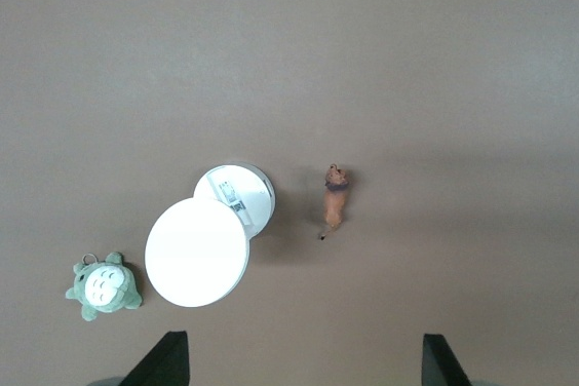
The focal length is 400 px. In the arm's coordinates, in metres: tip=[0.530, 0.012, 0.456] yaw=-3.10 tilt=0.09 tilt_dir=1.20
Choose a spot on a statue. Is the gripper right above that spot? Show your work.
Statue: at (334, 201)
Going straight down, the gripper lands at: (335, 201)
Gap right in the picture ≈ -0.002 m
Gap up in the picture ≈ 0.000 m
Picture right, in the arm's axes = (cos(yaw), sin(yaw)) = (cos(-3.10), sin(-3.10)) = (-0.999, -0.042)
Picture up, in the arm's axes = (-sin(yaw), cos(yaw)) = (0.042, -0.999)
Move = gap right * picture right + gap up * picture up = -0.002 * (-0.999, -0.042) + 0.000 * (0.042, -0.999) = (0.002, 0.000) m
Goal = tip + move = (0.530, 0.012) + (0.002, 0.000) = (0.532, 0.012) m
Distance to move = sqrt(0.002^2 + 0.000^2) = 0.002 m
Lined up (within 0.02 m)? 0.002 < 0.02, so yes
